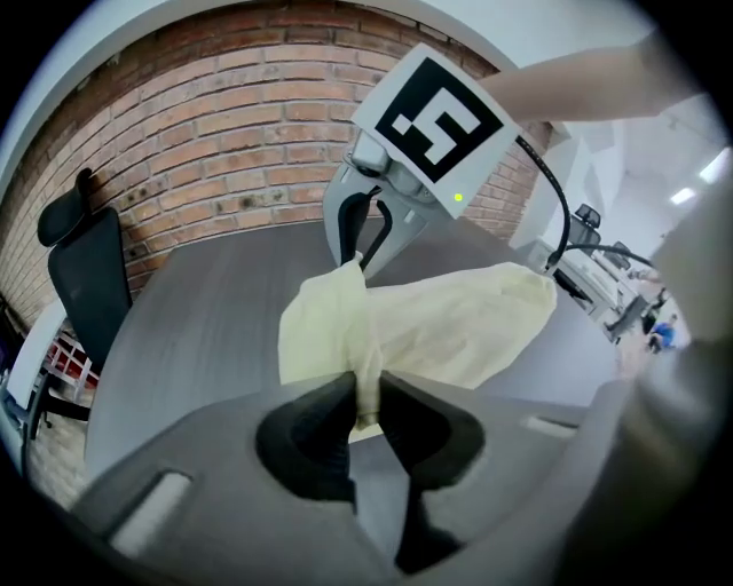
What's the camera's distance to the cloth located at (435, 325)? I need it in meters. 0.255 metres
What's the camera's distance to the spot at (412, 268)? I need it in meters. 0.377 metres
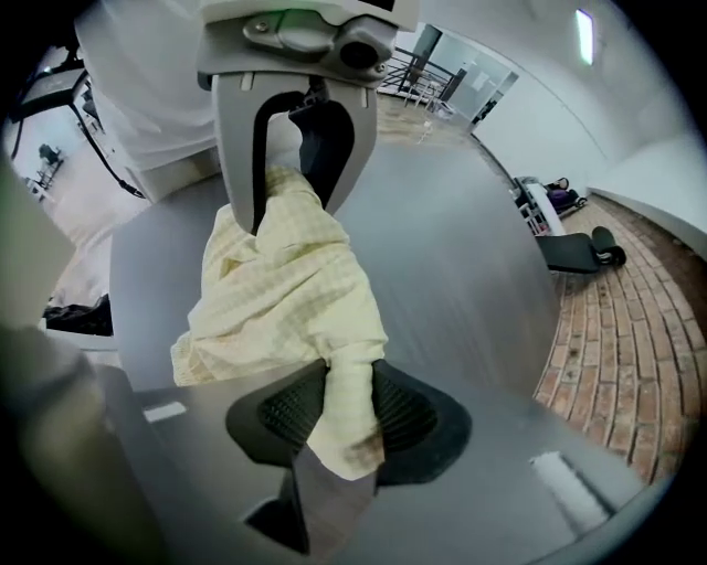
What's the camera's distance to the dark grey table located at (464, 254)? I need it in meters. 0.299 metres
What's the camera's distance to the pants located at (282, 286)? I need it in meters. 0.099 metres
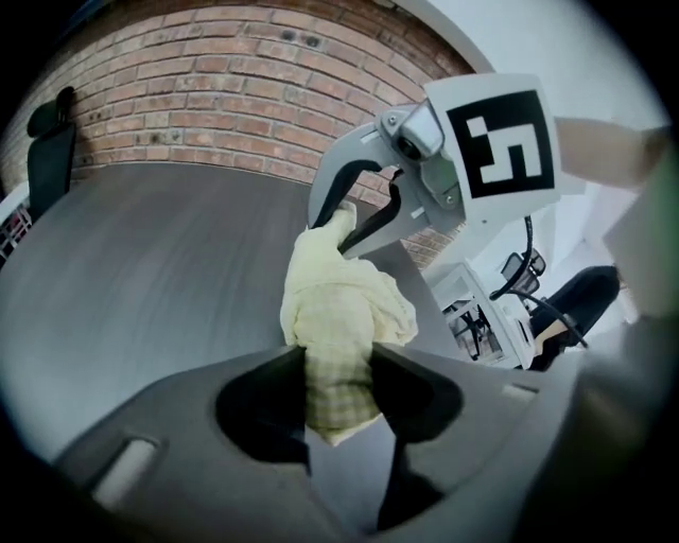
What's the camera's distance to the spot at (205, 229)? I need it in meters. 0.239 metres
What's the camera's distance to the spot at (380, 190)? I need it in meters. 0.607 metres
